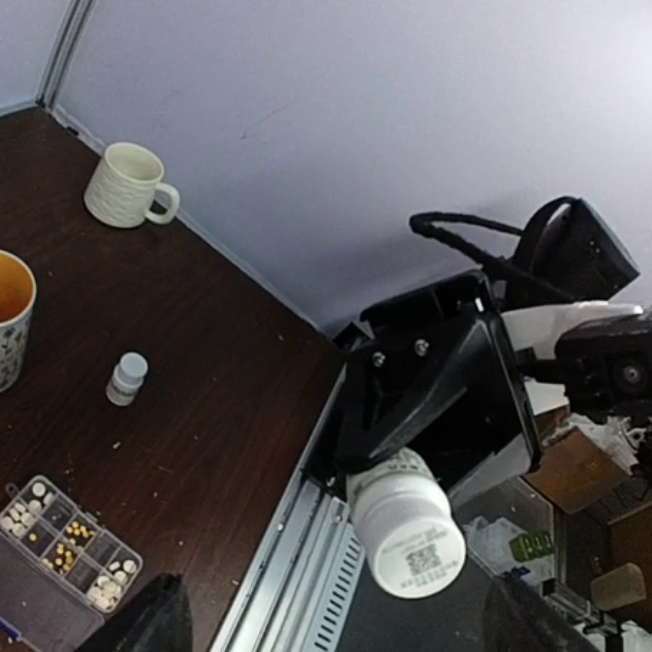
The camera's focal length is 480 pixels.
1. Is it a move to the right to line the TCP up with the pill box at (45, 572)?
No.
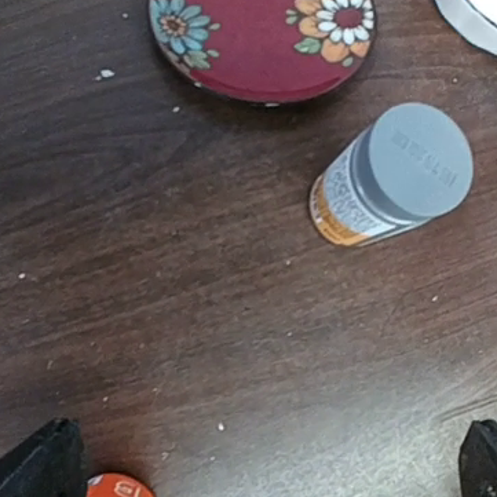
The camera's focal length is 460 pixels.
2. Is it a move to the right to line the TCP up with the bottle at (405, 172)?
Yes.
